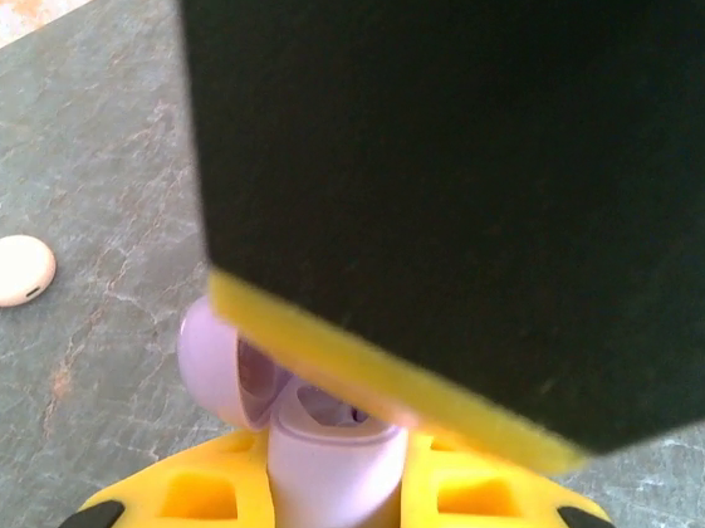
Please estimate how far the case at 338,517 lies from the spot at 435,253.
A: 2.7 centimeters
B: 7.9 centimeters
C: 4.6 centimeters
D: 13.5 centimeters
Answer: C
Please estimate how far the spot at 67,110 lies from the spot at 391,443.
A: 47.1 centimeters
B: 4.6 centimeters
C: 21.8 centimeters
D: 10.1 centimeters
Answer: A
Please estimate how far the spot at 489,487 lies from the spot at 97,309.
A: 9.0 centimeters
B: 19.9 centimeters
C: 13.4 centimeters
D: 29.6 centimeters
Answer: D
